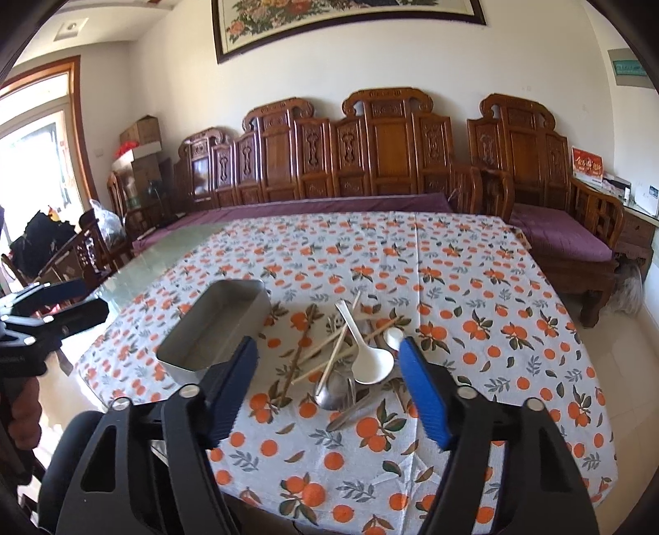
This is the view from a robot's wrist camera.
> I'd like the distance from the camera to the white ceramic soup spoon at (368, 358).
12.6 inches.
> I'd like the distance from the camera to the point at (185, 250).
30.8 inches.
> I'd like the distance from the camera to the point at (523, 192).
41.7 inches.
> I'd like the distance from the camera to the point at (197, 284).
22.3 inches.
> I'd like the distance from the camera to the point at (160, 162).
70.7 inches.
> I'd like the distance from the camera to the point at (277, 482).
7.7 inches.
